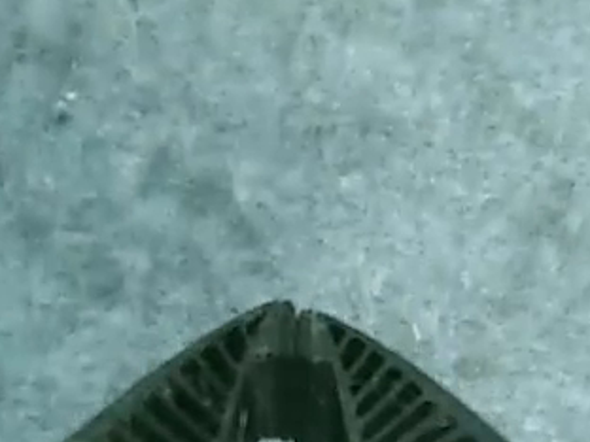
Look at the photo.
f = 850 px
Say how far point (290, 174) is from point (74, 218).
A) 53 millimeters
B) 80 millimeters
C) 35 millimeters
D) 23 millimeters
C
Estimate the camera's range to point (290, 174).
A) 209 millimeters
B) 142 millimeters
B
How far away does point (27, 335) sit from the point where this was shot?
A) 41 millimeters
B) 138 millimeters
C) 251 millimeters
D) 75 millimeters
B
